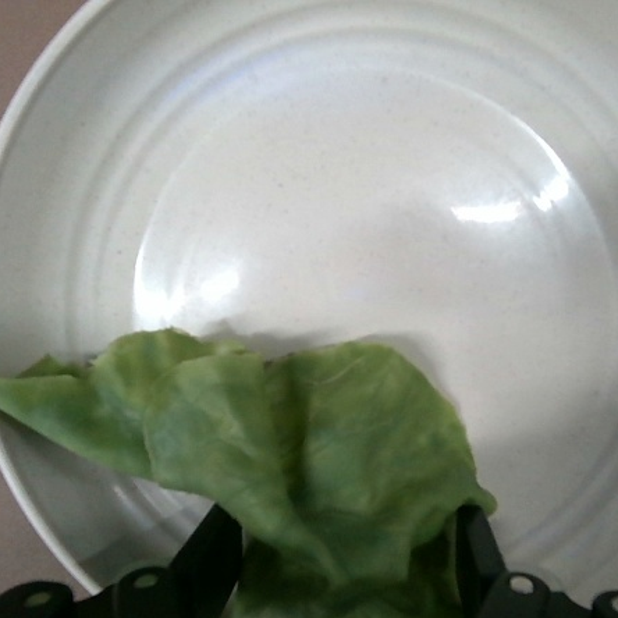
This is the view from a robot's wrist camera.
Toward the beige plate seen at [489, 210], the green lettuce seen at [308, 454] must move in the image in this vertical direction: up.
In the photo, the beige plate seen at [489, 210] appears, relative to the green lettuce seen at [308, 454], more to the right.
